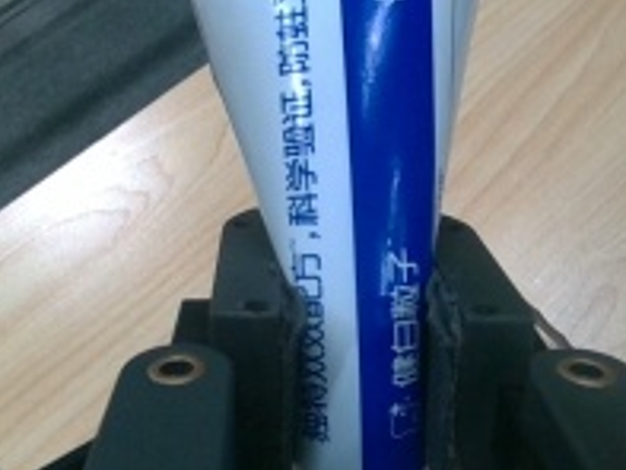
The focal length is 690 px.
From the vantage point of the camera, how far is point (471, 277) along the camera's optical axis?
0.286 feet

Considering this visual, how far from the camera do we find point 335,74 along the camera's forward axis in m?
0.082

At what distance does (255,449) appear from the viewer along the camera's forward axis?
0.266ft

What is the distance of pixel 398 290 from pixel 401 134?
0.76 inches

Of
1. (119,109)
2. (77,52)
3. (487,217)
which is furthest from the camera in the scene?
(77,52)

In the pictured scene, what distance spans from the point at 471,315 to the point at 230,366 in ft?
0.091

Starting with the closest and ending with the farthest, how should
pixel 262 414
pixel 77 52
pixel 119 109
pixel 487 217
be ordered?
pixel 262 414 → pixel 487 217 → pixel 119 109 → pixel 77 52

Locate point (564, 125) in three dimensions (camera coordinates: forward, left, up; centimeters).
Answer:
(29.9, -10.7, 4.6)

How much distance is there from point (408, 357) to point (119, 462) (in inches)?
1.60

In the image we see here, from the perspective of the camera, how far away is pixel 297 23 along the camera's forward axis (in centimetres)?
8.1

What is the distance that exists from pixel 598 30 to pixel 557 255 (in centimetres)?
13.1

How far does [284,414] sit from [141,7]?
1.463 m

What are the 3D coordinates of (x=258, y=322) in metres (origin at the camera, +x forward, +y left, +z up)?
(0.078, 0.006, -0.010)

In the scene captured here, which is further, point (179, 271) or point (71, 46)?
point (71, 46)

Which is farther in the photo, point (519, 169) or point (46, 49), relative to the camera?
point (46, 49)

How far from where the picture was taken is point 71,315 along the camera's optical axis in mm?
273

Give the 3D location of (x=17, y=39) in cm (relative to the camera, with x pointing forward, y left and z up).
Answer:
(140.7, 60.0, 39.5)

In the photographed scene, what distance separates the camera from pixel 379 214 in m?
0.086

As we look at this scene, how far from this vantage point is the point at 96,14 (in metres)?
1.426

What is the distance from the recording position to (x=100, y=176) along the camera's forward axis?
0.315m

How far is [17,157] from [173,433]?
127.0cm

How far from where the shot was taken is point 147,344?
0.856 feet

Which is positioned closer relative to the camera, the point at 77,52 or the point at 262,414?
the point at 262,414
